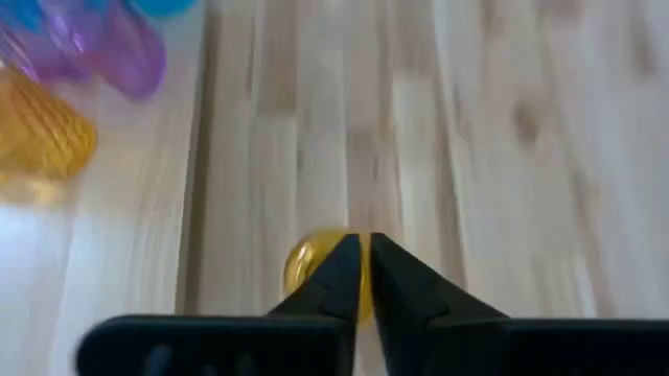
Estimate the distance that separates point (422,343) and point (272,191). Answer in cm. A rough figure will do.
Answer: 24 centimetres
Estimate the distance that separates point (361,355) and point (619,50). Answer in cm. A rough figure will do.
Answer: 34 centimetres
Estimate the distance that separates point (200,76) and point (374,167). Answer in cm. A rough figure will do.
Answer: 17 centimetres
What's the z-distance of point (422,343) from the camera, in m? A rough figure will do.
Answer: 0.06 metres
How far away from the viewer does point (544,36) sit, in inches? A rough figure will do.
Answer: 12 inches
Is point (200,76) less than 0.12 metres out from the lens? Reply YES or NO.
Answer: NO
